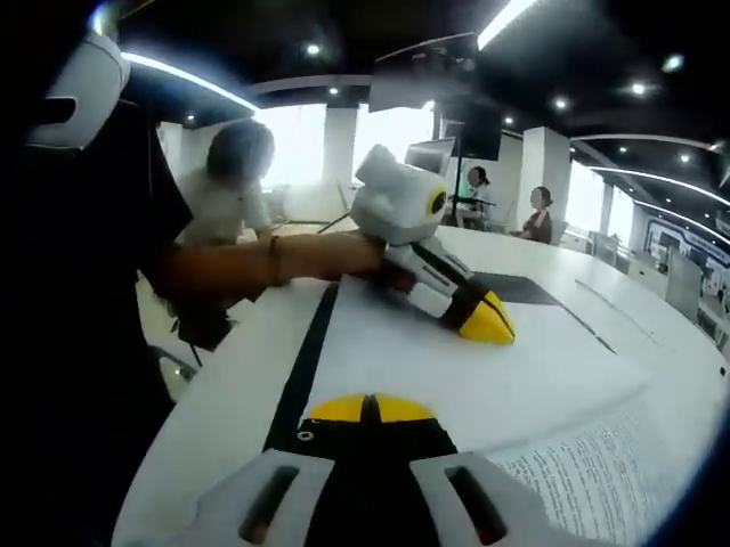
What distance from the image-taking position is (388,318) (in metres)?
0.21

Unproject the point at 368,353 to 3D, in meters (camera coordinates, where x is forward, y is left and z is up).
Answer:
(0.160, 0.000, -0.050)

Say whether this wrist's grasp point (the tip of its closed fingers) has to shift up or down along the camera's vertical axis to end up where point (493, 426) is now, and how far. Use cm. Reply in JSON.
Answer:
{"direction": "down", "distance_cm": 2.4}

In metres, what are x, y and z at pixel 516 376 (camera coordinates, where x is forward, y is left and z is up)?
(0.138, -0.105, -0.068)

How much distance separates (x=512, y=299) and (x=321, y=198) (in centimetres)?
454.5

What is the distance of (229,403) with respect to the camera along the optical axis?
0.11 m

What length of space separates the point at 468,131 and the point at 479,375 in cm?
219.4

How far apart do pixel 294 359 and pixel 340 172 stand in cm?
461.3

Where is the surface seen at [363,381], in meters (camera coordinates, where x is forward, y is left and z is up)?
(0.136, 0.004, -0.060)

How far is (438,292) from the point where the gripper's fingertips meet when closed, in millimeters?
79

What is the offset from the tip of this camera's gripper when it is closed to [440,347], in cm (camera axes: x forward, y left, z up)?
(4.5, -4.3, 0.5)

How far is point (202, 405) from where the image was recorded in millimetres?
100

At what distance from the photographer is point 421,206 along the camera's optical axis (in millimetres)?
177

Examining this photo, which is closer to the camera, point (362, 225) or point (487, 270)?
point (362, 225)

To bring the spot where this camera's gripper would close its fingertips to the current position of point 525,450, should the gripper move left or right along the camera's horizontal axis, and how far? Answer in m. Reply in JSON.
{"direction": "right", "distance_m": 0.070}

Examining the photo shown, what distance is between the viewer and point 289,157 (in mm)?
4034

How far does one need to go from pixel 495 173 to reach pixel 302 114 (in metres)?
3.95

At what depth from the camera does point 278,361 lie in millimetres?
147

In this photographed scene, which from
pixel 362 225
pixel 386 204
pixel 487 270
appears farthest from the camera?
pixel 487 270

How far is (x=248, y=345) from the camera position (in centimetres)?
15.7

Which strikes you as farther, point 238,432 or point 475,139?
point 475,139

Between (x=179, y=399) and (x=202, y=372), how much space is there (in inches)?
1.12

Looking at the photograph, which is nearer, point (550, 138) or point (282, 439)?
point (282, 439)

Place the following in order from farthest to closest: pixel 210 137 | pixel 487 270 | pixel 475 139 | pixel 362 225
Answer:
pixel 210 137 → pixel 475 139 → pixel 487 270 → pixel 362 225

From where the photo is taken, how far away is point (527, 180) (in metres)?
3.48

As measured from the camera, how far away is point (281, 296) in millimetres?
233

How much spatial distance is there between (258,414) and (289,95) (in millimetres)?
4875
